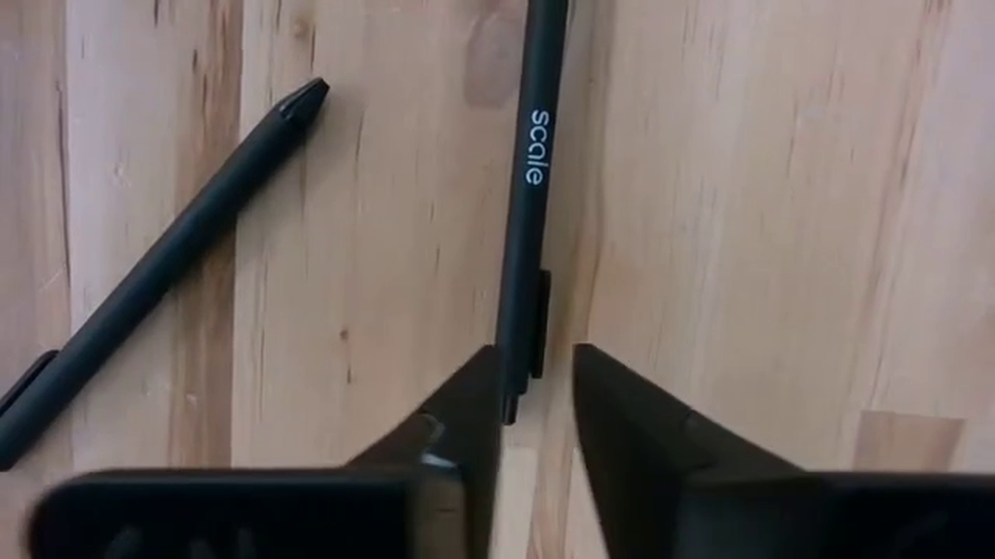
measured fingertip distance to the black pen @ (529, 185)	44 millimetres
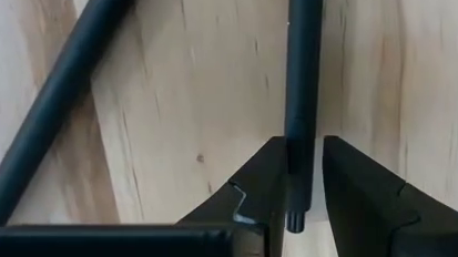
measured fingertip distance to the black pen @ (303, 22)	40 millimetres
